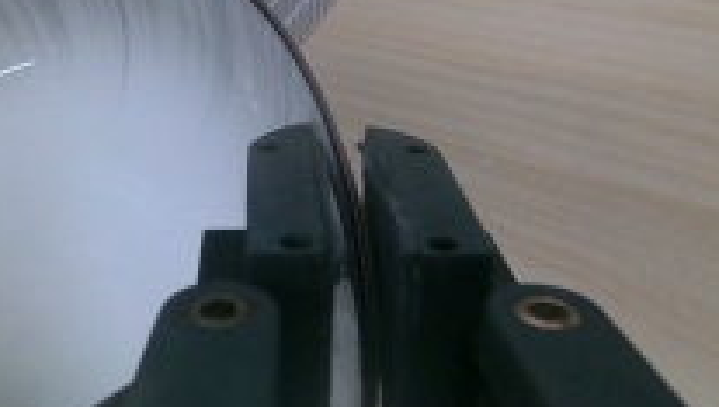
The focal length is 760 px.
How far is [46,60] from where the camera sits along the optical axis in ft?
0.552

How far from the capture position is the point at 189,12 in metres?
0.156

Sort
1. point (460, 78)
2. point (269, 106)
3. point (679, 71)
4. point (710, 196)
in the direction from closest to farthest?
point (269, 106) < point (710, 196) < point (679, 71) < point (460, 78)

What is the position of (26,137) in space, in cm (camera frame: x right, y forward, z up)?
(-7.9, 17.1, 1.5)

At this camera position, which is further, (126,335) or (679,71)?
(679,71)

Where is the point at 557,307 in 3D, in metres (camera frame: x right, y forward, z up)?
(0.018, 0.072, -0.009)

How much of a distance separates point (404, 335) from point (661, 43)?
15.4 centimetres

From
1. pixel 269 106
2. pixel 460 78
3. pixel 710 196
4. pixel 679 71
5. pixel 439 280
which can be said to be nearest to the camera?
pixel 439 280

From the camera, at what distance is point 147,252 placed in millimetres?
160

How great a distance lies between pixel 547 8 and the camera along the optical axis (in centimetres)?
22.4

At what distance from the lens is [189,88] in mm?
159

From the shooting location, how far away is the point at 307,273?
7.5cm

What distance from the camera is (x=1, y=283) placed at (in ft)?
0.552

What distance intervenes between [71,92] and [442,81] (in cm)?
10.5

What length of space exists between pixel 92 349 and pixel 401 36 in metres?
0.134

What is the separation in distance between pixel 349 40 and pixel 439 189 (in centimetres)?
16.4

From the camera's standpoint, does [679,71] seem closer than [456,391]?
No

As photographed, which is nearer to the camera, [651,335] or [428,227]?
[428,227]

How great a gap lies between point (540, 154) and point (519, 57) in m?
0.036

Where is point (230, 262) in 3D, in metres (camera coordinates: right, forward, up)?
(-0.014, 0.082, -0.006)

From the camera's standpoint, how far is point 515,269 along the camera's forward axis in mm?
177

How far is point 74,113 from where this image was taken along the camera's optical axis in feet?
0.552
